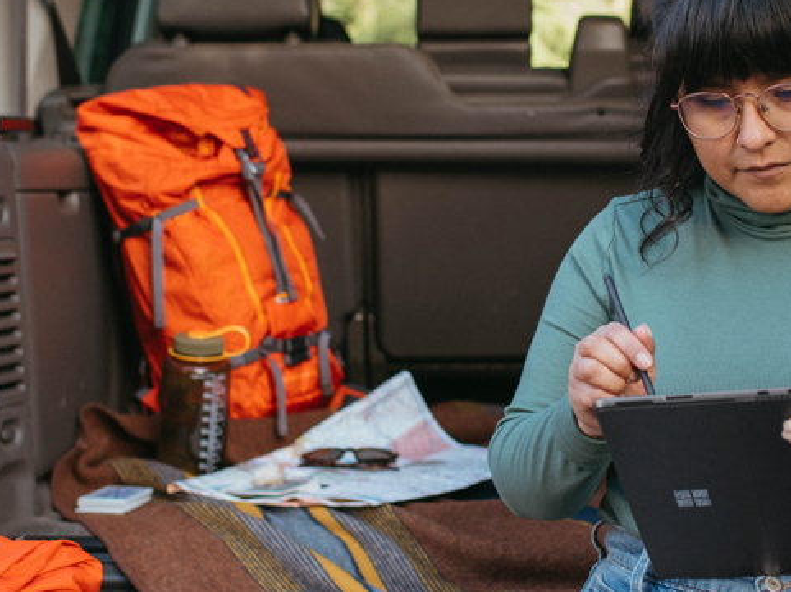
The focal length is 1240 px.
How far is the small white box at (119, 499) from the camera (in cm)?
180.4
